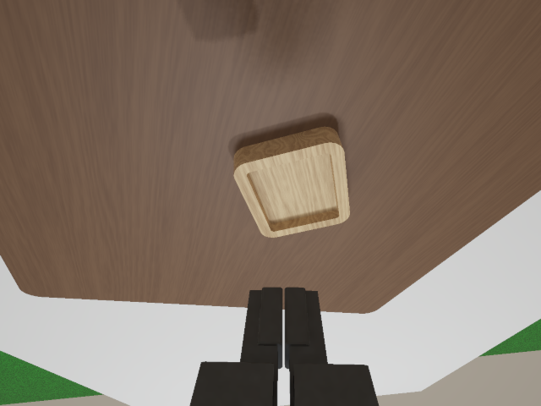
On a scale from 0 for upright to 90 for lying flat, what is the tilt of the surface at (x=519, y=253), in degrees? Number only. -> 90
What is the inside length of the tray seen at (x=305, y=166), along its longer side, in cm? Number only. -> 6.8
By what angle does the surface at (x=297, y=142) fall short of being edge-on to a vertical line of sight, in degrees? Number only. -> 0
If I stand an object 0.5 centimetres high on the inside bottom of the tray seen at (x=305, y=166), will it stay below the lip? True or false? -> true
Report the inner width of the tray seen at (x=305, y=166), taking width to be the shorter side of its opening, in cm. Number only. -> 5.5
